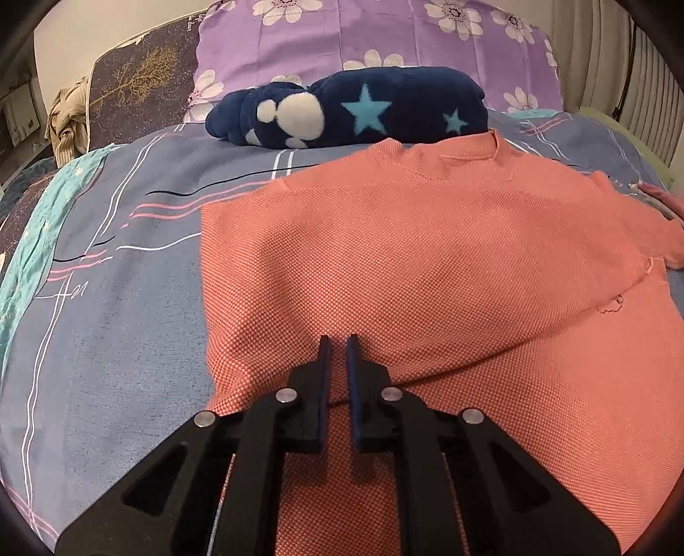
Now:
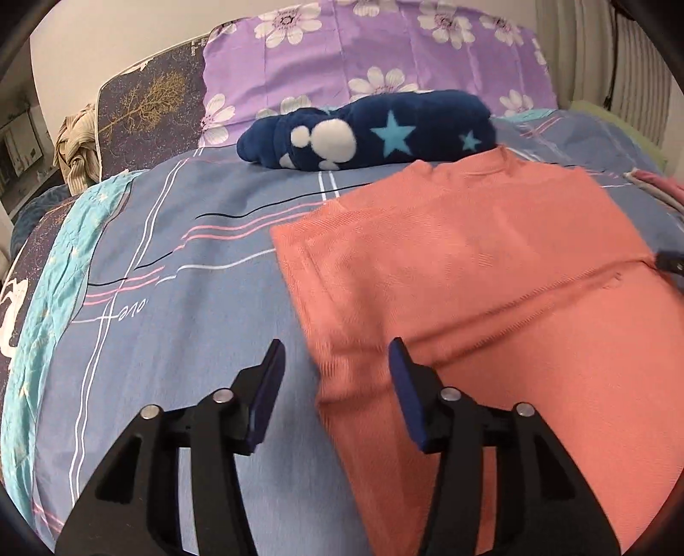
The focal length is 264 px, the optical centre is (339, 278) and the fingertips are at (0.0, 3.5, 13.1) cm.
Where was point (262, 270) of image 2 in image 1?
[189, 253]
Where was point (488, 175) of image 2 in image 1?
[471, 161]
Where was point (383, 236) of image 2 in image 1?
[323, 219]
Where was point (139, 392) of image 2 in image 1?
[72, 372]
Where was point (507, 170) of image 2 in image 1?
[496, 158]
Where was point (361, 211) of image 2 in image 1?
[304, 190]
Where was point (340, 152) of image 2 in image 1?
[307, 128]
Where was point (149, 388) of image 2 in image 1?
[78, 370]
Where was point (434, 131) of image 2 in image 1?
[412, 108]
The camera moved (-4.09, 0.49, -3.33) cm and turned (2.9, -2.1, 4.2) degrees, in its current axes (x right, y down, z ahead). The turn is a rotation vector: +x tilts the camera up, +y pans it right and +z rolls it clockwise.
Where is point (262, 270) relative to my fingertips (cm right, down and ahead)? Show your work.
In image 1: (189, 253)
Lens distortion: too large to triangulate
Estimated depth ≈ 20.2 cm
Right of the camera = (x − centre x) × depth / focal length = (262 − 339) × 20.2 / 264 = -5.9 cm
Down from the camera = (y − centre y) × depth / focal length = (270 − 278) × 20.2 / 264 = -0.6 cm
From the fingertips = (right, down, depth) − fingertips = (-5.9, -0.6, 20.2) − (0.0, 3.5, 13.1) = (-5.9, -4.1, 7.1) cm
Between the fingers? no
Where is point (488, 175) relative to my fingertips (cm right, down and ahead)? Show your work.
In image 1: (471, 161)
Lens distortion: too large to triangulate
Estimated depth ≈ 23.4 cm
Right of the camera ≈ 16.0 cm
Down from the camera ≈ -11.0 cm
From the fingertips = (right, down, depth) − fingertips = (16.0, -11.0, 23.4) − (0.0, 3.5, 13.1) = (16.0, -14.5, 10.3) cm
Between the fingers? no
